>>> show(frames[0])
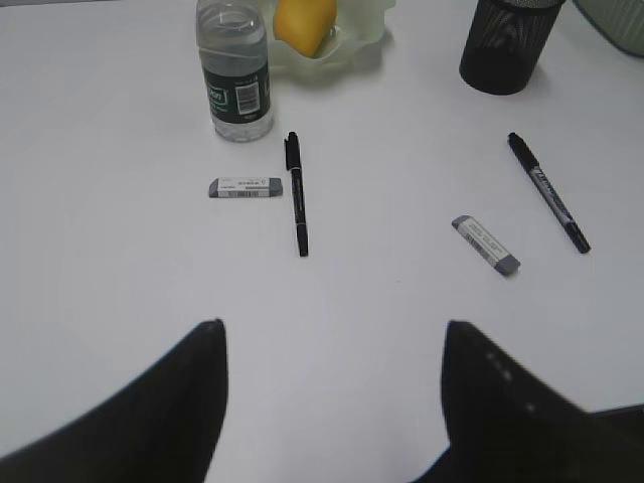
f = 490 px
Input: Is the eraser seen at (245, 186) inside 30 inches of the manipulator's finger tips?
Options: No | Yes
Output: Yes
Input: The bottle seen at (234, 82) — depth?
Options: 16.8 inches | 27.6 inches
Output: 16.8 inches
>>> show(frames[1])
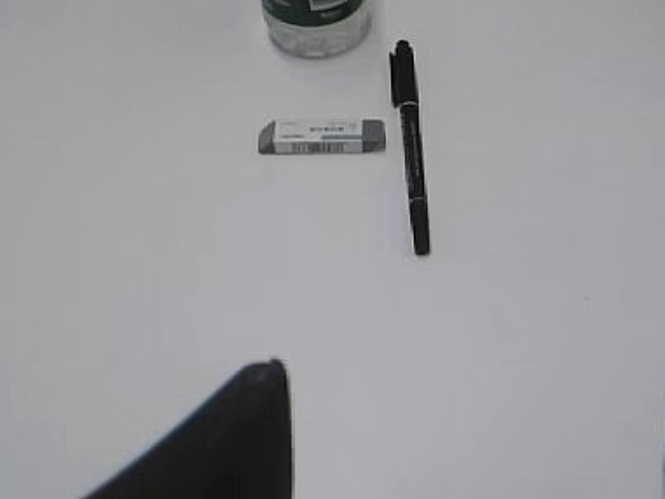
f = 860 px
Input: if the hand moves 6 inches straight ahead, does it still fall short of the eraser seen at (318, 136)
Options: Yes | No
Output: Yes
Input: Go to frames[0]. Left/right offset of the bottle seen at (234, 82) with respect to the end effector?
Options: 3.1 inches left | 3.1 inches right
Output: 3.1 inches left
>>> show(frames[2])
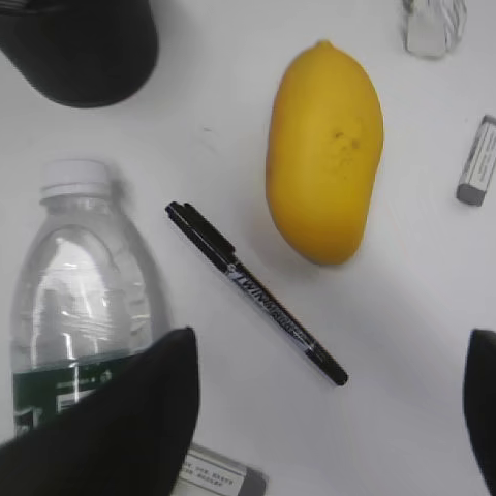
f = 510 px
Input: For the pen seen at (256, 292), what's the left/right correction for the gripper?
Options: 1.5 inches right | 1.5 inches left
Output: 1.5 inches left
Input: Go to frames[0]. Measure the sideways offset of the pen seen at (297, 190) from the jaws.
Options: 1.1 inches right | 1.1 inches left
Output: 1.1 inches left
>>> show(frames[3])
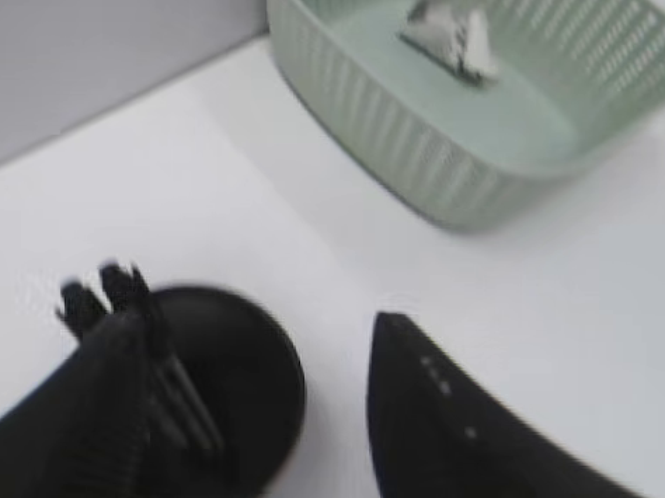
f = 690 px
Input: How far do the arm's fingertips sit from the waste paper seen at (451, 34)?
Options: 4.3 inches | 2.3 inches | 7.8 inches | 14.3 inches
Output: 14.3 inches
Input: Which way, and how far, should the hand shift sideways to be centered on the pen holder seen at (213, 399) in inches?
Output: 0.5 inches left.
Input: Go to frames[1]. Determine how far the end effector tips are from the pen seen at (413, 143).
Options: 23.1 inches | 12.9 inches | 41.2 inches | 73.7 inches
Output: 12.9 inches
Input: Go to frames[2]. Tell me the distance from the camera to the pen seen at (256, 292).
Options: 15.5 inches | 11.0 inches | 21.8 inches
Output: 11.0 inches
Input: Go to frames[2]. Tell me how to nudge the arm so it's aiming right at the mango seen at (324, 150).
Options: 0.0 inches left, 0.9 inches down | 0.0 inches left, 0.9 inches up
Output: 0.0 inches left, 0.9 inches up
